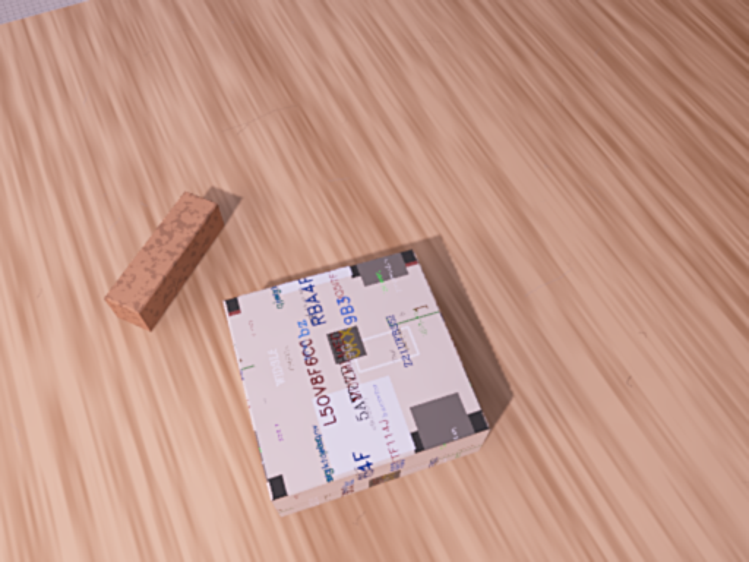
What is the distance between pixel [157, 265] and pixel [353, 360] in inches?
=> 5 inches
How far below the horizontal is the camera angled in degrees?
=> 60 deg
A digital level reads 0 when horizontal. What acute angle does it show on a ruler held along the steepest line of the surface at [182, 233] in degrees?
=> 1 deg
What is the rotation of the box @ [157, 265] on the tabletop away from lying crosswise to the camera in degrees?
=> 66 deg
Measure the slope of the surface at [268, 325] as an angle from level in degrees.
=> 0 deg
